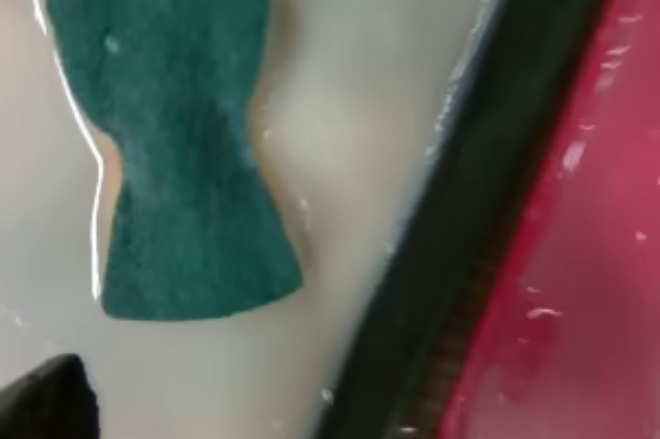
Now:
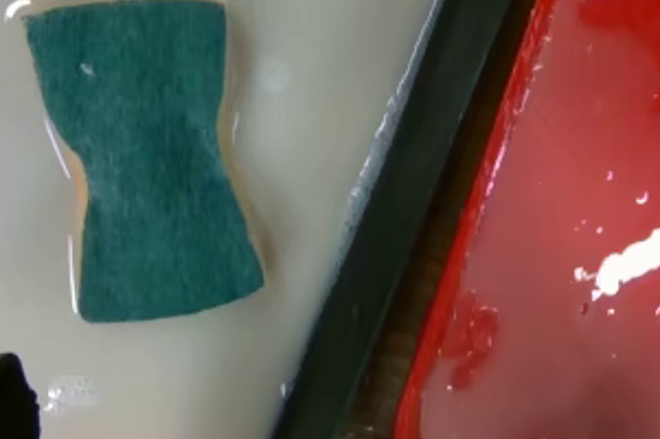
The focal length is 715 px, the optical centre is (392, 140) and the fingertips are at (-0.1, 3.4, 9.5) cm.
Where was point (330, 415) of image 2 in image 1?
[374, 423]
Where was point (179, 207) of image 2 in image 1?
[208, 200]
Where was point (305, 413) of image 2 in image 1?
[348, 420]
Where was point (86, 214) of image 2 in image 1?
[118, 198]
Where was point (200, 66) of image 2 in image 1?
[236, 48]
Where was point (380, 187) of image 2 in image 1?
[436, 182]
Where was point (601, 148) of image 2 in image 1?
out of view
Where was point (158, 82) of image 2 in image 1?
[190, 63]
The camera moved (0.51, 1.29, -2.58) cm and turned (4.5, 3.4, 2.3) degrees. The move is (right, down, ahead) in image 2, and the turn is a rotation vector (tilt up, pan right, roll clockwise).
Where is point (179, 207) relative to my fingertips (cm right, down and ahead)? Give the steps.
Same point in image 1: (208, 200)
Lens distortion: small
With the camera's turn undone = (208, 200) rotated by (-4.5, -3.4, -2.3) degrees = (164, 267)
Shift in y = 267 - 207 = 60 px
Pixels from centre = 267 - 140 = 127 px
Depth = (focal length * move down - pixels from centre * move ahead) / shift = (715 * 1.29 - 127 * (-2.58)) / 60 = (922.35 - (-327.66)) / 60 = 1250.01 / 60 = 20.8 cm
Right of the camera = (x - centre x) * depth / focal length = (179 - 392) * 20.8 / 715 = -6.2 cm
Down from the camera = (y - centre y) * depth / focal length = (207 - 140) * 20.8 / 715 = 1.9 cm
Offset = (right, down, depth) - fingertips = (-6.2, 1.9, 20.8) - (-0.1, 3.4, 9.5) = (-6.1, -1.5, 11.3) cm
Between the fingers? no
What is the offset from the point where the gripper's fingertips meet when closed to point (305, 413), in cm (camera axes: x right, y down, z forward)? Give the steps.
Same point in image 1: (348, 420)
Lens distortion: small
With the camera's turn undone = (348, 420) rotated by (-4.5, -3.4, -2.3) degrees = (316, 491)
Shift in y = 491 - 413 = 78 px
Pixels from centre = 491 - 140 = 351 px
Depth = (focal length * move down - pixels from centre * move ahead) / shift = (715 * 1.29 - 351 * (-2.58)) / 78 = (922.35 - (-905.58)) / 78 = 1827.93 / 78 = 23.4 cm
Right of the camera = (x - centre x) * depth / focal length = (305 - 392) * 23.4 / 715 = -2.8 cm
Down from the camera = (y - centre y) * depth / focal length = (413 - 140) * 23.4 / 715 = 8.9 cm
Offset = (right, down, depth) - fingertips = (-2.8, 8.9, 23.4) - (-0.1, 3.4, 9.5) = (-2.7, 5.5, 13.9) cm
Between the fingers? no
